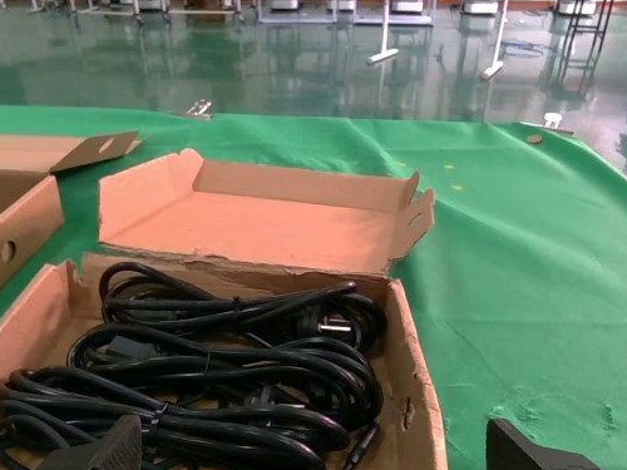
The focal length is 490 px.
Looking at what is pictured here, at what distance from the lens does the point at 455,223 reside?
0.472 metres

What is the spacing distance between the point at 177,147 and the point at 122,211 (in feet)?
0.785

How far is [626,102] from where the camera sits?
2816 mm

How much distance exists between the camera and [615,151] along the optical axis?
2.273 m

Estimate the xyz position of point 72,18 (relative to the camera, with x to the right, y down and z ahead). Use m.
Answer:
(-2.509, -2.255, 4.959)

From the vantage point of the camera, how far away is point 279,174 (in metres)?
0.519

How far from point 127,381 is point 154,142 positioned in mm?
425

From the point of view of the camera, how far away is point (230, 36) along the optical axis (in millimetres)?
4147

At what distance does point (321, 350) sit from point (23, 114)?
27.63 inches

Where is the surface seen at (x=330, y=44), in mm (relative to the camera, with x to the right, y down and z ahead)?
(131, -1496, 3835)

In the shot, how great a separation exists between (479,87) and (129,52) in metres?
2.689

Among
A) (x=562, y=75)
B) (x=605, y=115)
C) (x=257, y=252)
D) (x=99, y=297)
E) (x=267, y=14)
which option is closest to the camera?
(x=99, y=297)

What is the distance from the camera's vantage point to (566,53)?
3.587 metres

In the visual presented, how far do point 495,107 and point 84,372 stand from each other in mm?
2789

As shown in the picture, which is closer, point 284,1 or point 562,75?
point 562,75

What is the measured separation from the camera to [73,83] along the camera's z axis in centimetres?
325.1

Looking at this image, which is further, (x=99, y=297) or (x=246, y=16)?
(x=246, y=16)

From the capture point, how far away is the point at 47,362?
32.0 cm

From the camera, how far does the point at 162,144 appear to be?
0.637 meters

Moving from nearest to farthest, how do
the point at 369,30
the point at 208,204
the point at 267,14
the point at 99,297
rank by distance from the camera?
the point at 99,297 < the point at 208,204 < the point at 369,30 < the point at 267,14

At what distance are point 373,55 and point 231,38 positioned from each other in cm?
129.1

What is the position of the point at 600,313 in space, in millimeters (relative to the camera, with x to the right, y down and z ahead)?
(212, 58, 368)

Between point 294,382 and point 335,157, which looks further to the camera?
point 335,157
